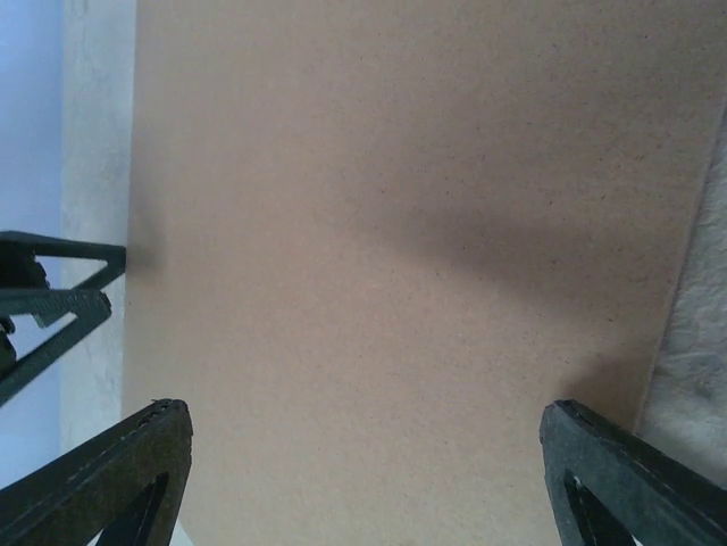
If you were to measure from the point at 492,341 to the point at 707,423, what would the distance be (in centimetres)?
4.3

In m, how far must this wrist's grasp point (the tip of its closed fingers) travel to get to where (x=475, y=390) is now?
0.032

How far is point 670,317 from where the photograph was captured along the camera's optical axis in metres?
0.082

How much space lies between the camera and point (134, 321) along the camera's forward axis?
298 millimetres

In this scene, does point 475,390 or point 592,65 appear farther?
point 475,390

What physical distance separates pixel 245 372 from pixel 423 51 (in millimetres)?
143

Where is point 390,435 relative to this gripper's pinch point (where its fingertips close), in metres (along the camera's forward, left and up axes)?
(0.037, -0.007, -0.016)

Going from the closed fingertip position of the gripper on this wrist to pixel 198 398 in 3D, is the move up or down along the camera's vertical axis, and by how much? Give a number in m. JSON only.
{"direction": "down", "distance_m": 0.033}

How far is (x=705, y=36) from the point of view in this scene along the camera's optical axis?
0.250 ft

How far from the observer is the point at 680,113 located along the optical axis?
0.079 meters

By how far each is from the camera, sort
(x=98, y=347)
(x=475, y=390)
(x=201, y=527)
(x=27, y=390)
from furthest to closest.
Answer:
(x=27, y=390)
(x=98, y=347)
(x=201, y=527)
(x=475, y=390)

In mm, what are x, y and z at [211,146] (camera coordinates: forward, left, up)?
(207, 71, 58)

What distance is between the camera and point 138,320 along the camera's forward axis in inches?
11.57

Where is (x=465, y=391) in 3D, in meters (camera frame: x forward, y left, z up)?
(0.114, -0.026, -0.031)

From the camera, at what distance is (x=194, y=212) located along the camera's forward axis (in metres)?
0.223

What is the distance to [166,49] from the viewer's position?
0.794 ft

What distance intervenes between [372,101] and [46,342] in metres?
0.204

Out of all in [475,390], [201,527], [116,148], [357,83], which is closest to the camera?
[475,390]

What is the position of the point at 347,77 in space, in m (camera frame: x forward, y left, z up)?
(0.140, 0.005, 0.061)

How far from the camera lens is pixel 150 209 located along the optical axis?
269 mm

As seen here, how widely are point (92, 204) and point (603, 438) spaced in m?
0.407

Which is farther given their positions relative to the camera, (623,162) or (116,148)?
(116,148)

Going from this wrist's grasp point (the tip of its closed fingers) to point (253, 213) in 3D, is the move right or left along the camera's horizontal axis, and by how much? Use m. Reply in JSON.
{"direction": "left", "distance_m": 0.046}

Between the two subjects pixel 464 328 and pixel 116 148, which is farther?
pixel 116 148

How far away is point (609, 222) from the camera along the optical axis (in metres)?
0.088

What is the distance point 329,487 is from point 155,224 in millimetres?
187

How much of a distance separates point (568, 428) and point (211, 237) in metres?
0.174
